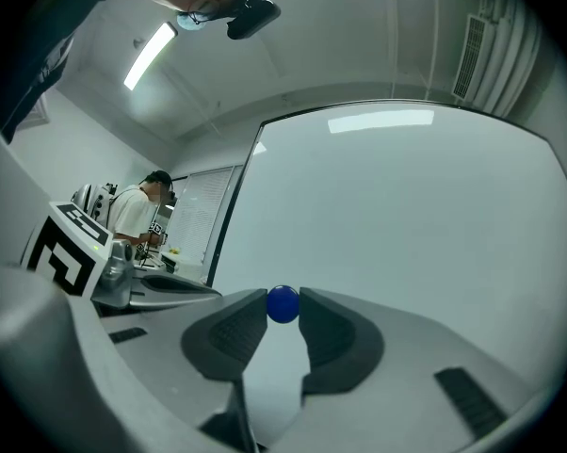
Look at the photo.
the point at (326, 235) further from lens than the magnet @ (283, 303)
Write 1 for yes and 0 for no.
1
What's the depth of the point at (314, 207) in this frame?
9.7 inches.
The point at (322, 286) or the point at (361, 98): which one is farther away from the camera?
The point at (361, 98).
Checking: how far is the point at (166, 135) from my camera right now?
90.2 inches.
Give an estimate of the distance between the point at (361, 98) and the magnet @ (283, 303).
94.4 inches.
Which object has the greater depth, the point at (171, 106) or the point at (394, 121)?
The point at (171, 106).
Roughly how far is the point at (314, 207) from the point at (326, 235) in the actual scene?
2.2 inches.
Q: distance between the point at (166, 135) and the point at (394, 121)?
157.4 inches.
